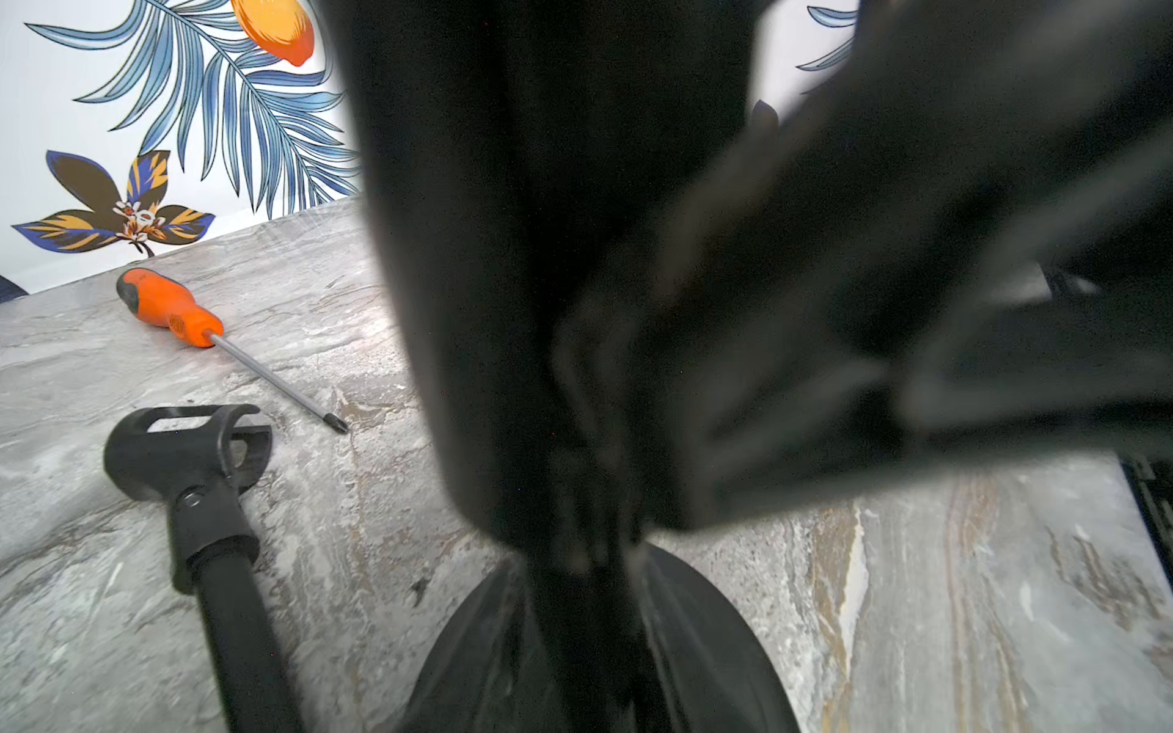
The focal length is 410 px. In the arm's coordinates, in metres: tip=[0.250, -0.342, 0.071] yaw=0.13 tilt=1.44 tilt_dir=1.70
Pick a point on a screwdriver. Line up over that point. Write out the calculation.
Screwdriver: pixel (156, 299)
Where the gripper would land: (582, 690)
Gap right in the image ~ -0.287 m
Gap up in the image ~ 0.198 m
Image right, in the arm's axes = (cos(yaw), sin(yaw)) = (cos(0.13), sin(0.13)) = (0.992, 0.130)
Image up, in the arm's axes = (-sin(yaw), cos(yaw)) = (-0.130, 0.992)
Move = gap right * image right + gap up * image up = -0.287 * (0.992, 0.130) + 0.198 * (-0.130, 0.992) = (-0.310, 0.159) m
New position = tip + move = (0.250, -0.342) + (-0.310, 0.159) = (-0.060, -0.183) m
Length of the move = sqrt((-0.310)**2 + 0.159**2) = 0.348 m
Lined up before the move (within 0.02 m)? 0.348 >= 0.02, so no
